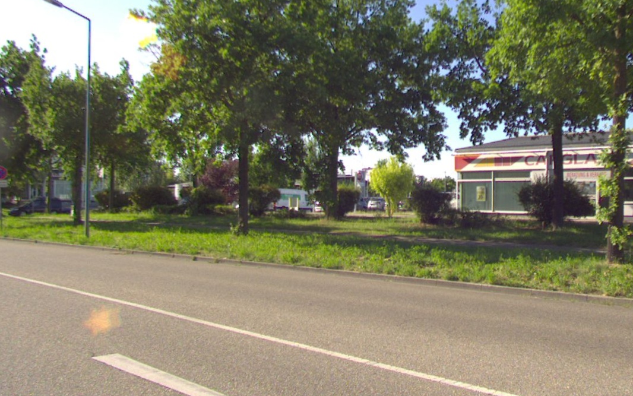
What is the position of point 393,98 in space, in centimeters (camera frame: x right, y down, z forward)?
(352, -437, 2652)

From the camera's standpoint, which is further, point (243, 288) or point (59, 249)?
point (59, 249)

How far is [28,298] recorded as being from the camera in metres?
10.0

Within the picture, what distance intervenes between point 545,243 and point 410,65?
11036 mm

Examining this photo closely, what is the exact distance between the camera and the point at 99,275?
13.4 metres

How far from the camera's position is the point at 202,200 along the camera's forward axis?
3978cm

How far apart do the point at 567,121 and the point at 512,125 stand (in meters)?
3.32

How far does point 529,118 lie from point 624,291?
1202 cm

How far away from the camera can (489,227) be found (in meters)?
23.2

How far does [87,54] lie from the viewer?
77.5ft

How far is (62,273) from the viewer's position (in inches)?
539

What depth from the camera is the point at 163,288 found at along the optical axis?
1118cm

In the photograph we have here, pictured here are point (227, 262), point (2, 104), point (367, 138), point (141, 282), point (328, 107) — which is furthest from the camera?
point (2, 104)

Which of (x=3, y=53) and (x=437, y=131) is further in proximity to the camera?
(x=3, y=53)

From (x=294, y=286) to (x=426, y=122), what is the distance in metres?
17.8

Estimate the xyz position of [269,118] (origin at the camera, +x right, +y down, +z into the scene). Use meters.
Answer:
(-1.27, -2.15, 16.76)

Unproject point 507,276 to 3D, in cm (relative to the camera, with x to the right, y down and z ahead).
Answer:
(373, 150, 1122)

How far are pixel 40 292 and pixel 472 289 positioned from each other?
750 centimetres

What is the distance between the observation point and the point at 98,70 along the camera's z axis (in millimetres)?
28415

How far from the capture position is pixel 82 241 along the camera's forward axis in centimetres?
2234

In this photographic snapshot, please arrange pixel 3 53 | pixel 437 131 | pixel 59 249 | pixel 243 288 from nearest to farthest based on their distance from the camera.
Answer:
pixel 243 288 < pixel 59 249 < pixel 437 131 < pixel 3 53

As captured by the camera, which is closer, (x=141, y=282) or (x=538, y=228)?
(x=141, y=282)

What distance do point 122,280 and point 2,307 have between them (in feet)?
11.2
